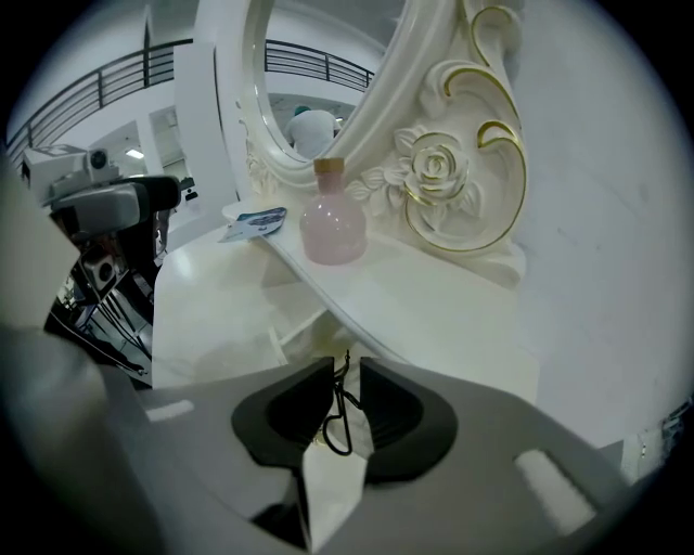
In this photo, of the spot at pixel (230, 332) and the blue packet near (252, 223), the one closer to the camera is the spot at pixel (230, 332).
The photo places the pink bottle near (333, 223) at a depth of 16 cm.
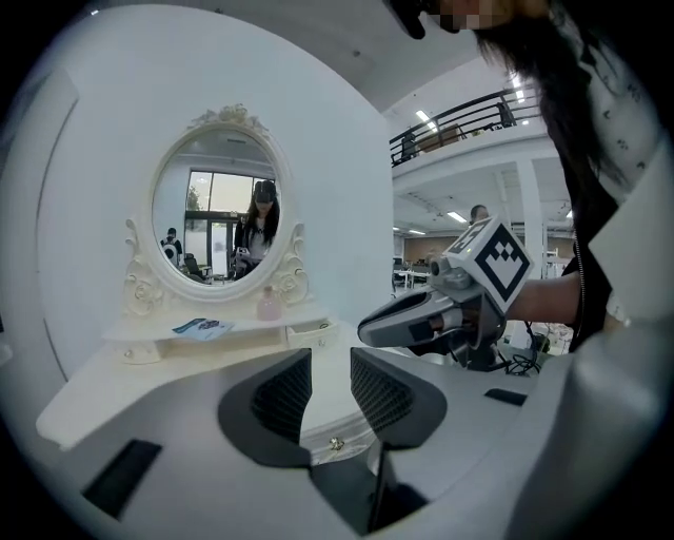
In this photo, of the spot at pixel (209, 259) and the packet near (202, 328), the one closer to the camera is the packet near (202, 328).
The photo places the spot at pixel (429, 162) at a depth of 221 cm.
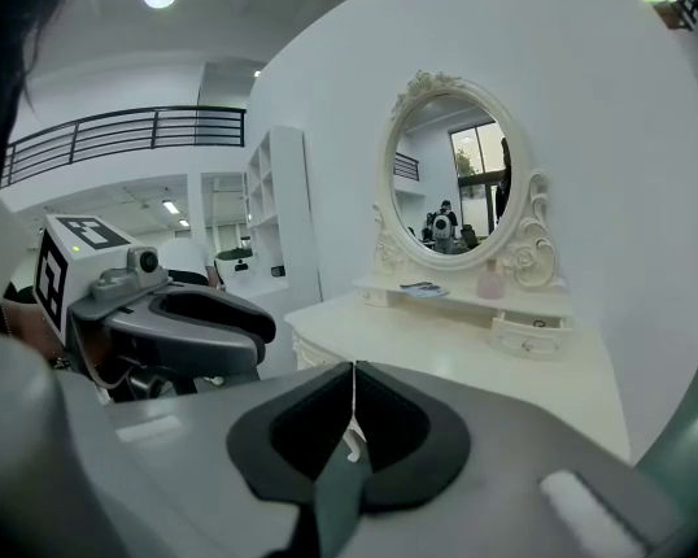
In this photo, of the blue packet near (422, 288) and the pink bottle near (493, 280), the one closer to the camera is the pink bottle.
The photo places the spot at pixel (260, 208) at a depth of 163 cm.
